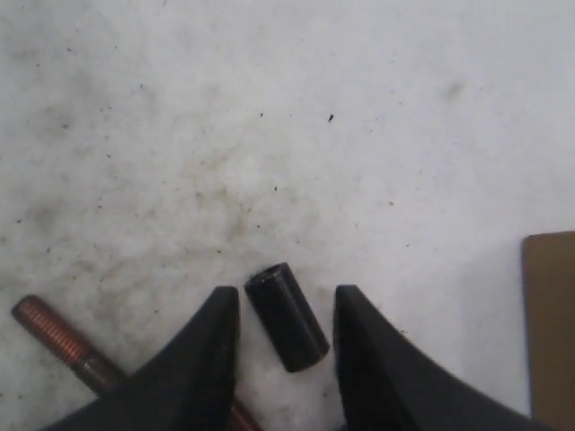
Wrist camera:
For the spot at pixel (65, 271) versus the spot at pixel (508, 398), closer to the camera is the spot at pixel (65, 271).
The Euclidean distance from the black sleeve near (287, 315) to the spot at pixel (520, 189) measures 4 inches.
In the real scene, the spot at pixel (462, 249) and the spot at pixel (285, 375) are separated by 3 inches, point to point.
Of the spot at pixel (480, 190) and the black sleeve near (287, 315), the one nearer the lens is the black sleeve near (287, 315).
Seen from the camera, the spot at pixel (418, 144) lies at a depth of 7 inches.
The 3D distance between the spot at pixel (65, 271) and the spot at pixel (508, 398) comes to 7 inches.
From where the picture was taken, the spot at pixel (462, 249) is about 7 inches away.
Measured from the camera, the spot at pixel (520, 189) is 7 inches away.
